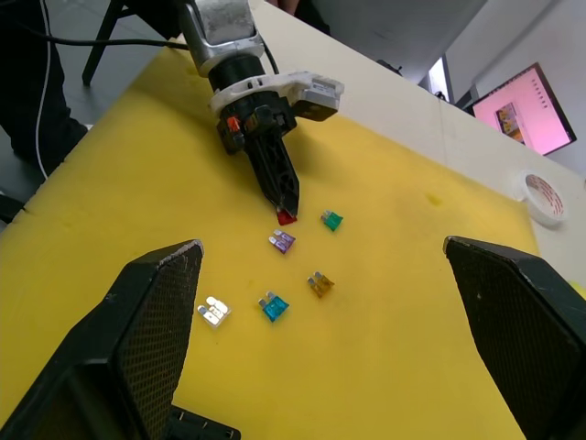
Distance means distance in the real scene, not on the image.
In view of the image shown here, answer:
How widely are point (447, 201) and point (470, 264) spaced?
389 millimetres

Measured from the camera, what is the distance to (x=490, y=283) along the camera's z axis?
8.1 centimetres

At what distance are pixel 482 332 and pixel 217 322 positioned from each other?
19.2 centimetres

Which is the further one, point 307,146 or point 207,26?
point 307,146

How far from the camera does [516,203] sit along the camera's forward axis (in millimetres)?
512

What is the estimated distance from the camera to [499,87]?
1044 mm

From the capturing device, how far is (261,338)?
0.833ft

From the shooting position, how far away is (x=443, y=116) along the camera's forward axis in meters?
0.604

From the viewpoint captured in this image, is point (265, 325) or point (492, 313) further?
point (265, 325)

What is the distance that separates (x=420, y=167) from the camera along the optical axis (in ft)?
1.536

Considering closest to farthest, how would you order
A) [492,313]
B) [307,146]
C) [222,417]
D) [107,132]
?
[492,313] < [222,417] < [107,132] < [307,146]

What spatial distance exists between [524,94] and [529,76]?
56 millimetres

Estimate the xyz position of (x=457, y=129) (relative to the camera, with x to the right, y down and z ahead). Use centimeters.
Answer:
(27.1, -15.0, 59.9)

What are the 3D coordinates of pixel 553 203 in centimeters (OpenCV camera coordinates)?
(42.4, -2.6, 58.4)

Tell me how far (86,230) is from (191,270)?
19.0 centimetres

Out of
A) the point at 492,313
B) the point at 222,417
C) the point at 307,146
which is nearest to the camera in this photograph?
the point at 492,313

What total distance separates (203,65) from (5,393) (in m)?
0.265

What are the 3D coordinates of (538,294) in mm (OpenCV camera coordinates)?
(45, 14, 65)

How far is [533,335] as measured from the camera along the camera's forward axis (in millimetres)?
66

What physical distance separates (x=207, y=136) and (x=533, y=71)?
40.64 inches

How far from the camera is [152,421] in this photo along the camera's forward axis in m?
0.067

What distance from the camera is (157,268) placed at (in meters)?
0.073

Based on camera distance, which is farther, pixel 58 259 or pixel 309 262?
pixel 309 262
